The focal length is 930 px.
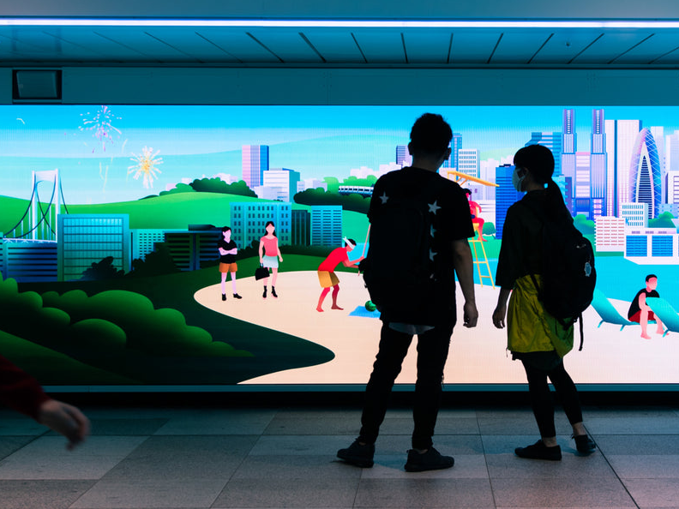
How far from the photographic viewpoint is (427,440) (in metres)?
4.95

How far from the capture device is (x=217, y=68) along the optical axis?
6567 mm

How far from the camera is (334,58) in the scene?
6171mm

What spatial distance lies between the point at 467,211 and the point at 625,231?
2038 mm

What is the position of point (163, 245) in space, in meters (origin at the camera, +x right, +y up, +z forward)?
(-1.21, 0.07, 6.63)

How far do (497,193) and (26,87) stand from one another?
3363 millimetres

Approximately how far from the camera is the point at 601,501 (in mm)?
4378

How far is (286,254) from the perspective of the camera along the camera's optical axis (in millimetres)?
6572

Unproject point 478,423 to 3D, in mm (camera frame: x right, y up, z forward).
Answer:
(914, -1107, 6073)

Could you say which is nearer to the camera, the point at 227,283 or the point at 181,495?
the point at 181,495

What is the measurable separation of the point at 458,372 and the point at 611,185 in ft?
5.55

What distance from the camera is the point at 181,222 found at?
6.64 metres

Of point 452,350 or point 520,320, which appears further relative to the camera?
point 452,350

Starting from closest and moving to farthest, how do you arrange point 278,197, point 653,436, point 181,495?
1. point 181,495
2. point 653,436
3. point 278,197

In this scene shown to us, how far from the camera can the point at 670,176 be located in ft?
20.8

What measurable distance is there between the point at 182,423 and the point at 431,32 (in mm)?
3019

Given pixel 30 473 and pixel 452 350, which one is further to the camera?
pixel 452 350

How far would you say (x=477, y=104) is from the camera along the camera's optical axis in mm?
6357

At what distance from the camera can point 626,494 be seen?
4.48 meters

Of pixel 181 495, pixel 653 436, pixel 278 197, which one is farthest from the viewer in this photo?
pixel 278 197

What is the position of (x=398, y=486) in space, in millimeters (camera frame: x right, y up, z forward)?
(300, -1159, 4712)

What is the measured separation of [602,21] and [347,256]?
253cm

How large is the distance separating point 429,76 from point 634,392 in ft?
8.64
